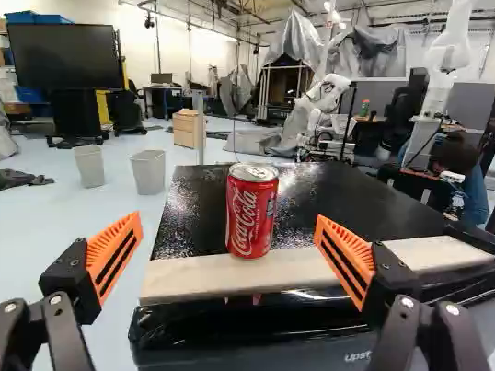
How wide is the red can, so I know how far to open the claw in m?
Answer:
0.05 m
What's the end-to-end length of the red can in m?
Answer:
0.11 m
